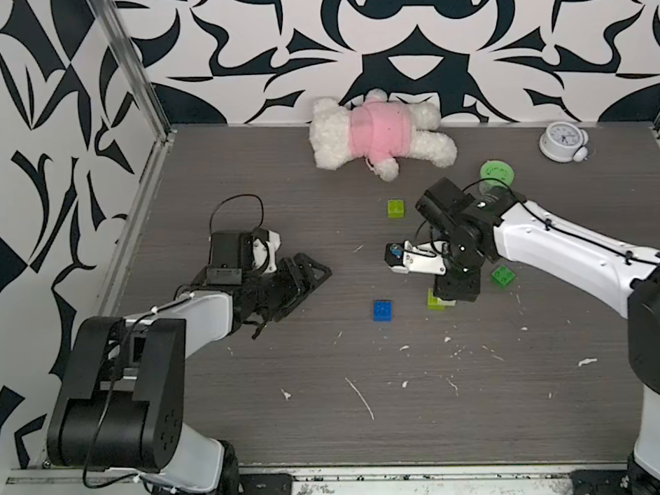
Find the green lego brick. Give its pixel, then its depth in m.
(502, 277), 0.968 m
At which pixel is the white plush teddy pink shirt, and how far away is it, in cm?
(381, 132), 109.6 cm
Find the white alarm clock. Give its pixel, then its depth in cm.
(560, 141), 115.9 cm
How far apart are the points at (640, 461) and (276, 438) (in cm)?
51.5
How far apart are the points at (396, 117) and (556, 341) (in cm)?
52.5
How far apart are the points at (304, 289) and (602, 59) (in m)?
0.797
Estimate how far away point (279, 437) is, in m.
0.813
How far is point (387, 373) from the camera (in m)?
0.878
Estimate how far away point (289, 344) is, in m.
0.906
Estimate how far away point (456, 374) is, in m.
0.875
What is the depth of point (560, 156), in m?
1.149
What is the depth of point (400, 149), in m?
1.114
